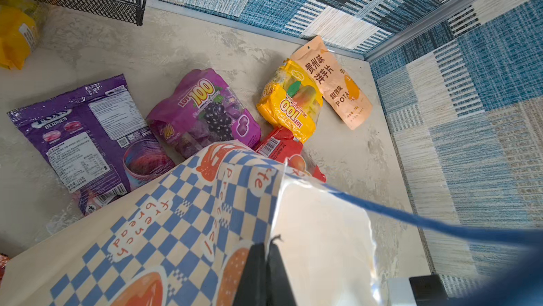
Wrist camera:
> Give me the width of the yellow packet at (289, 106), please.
Just about 138 mm.
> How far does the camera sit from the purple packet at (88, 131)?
311 mm.
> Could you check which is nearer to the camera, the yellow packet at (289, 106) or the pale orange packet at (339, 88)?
the yellow packet
